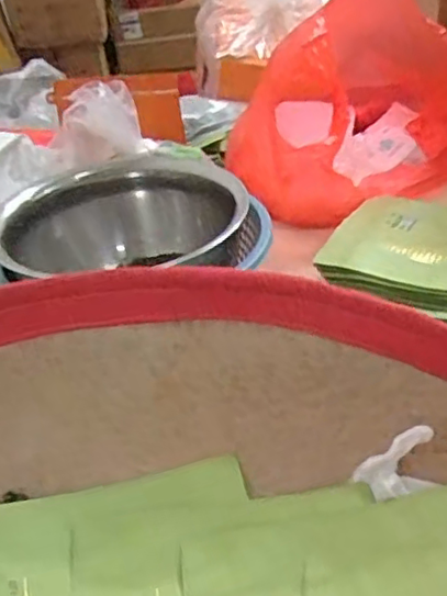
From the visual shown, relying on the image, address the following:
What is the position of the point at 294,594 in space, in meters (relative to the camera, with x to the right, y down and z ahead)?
(0.054, 0.222, 0.510)

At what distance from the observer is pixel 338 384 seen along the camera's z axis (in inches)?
23.04

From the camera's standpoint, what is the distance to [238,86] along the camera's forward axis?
1.525 meters

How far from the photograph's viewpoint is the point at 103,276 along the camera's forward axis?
57.4 centimetres

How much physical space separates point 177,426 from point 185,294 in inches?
4.48

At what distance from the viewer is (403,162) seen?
43.81 inches

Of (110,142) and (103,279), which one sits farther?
(110,142)

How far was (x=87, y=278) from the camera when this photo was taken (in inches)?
22.56

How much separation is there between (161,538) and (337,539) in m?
0.138

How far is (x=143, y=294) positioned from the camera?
583mm

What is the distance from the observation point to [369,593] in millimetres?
503

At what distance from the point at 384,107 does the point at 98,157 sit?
0.568m

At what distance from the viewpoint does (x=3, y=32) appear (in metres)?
2.580

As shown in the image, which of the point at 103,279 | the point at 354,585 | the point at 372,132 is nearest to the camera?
the point at 354,585

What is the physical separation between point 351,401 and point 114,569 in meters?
0.230

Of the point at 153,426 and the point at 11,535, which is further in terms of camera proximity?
the point at 153,426

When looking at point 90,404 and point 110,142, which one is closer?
point 90,404

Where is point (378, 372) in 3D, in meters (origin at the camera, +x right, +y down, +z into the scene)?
(0.132, 0.064, 0.577)

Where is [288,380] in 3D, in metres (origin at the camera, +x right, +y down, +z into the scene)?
(0.056, 0.071, 0.594)

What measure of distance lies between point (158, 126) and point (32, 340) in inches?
26.14

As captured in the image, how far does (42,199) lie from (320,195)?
36.6cm

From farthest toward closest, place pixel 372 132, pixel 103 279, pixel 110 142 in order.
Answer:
pixel 372 132
pixel 110 142
pixel 103 279

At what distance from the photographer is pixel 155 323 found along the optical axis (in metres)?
0.597
